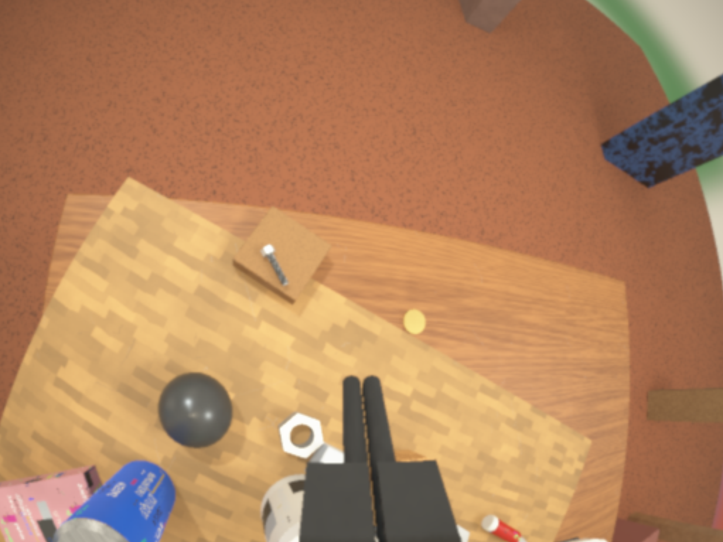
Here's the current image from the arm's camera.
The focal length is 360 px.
Nearest to the fingers out of the spot at (336, 392) and the ball seen at (195, 409)? Answer: The ball seen at (195, 409)
Under 19 cm from my fingertips to the nut seen at (304, 446)? Answer: Yes
gap between jaw tips and the box seen at (289, 254)? (Unit: cm) Answer: 16.1 cm
Please say if the bolt seen at (275, 263) is on the left or right of the tool. Answer: Left
With respect to the TCP, which is closer, the can seen at (115, 529) or the coin seen at (413, 321)? Answer: The can
In this wrist-cam shot, is the marker seen at (502, 531) on the left or the right side of the fingers? Answer: Right
